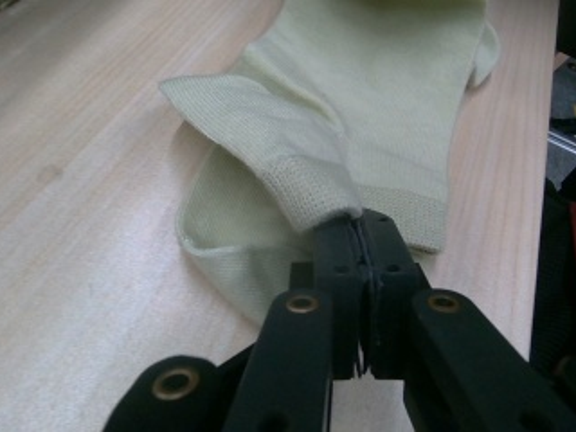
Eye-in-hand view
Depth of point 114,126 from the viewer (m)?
0.125
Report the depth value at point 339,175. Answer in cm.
9.8
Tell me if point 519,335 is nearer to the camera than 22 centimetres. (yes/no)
yes
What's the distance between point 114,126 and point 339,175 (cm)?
7.4
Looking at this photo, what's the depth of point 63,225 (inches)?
4.3
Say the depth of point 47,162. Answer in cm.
11.5
